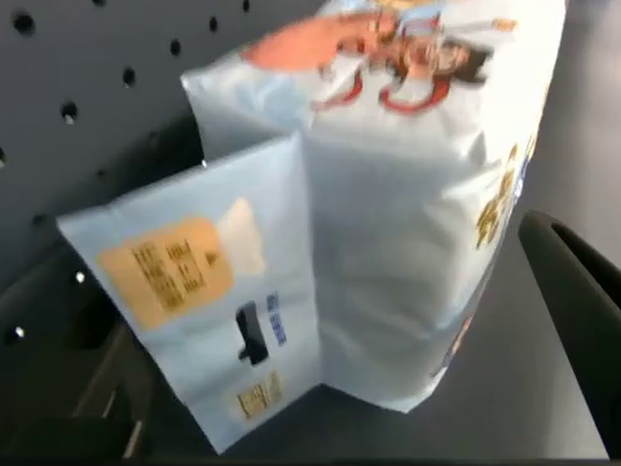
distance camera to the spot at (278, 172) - 0.084m
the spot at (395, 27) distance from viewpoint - 0.112m
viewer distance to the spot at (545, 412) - 0.141m
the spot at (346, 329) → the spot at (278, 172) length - 0.056m
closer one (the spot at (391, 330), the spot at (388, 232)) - the spot at (388, 232)
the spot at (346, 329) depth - 0.120m
